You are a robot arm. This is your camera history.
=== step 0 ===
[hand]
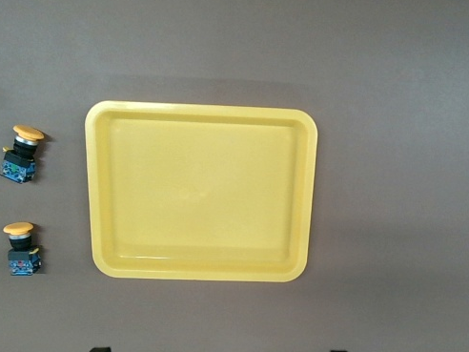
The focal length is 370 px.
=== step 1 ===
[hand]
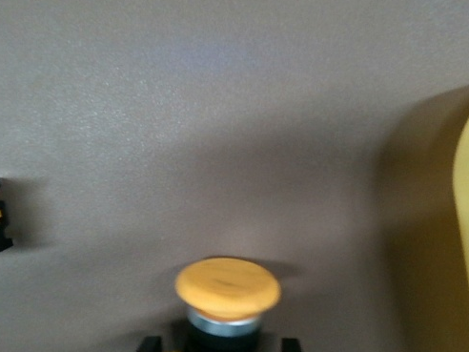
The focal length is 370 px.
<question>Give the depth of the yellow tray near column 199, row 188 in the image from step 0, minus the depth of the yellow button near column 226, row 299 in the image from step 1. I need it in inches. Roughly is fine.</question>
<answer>18 inches</answer>
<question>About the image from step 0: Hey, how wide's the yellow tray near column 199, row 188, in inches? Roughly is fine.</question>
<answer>13 inches</answer>
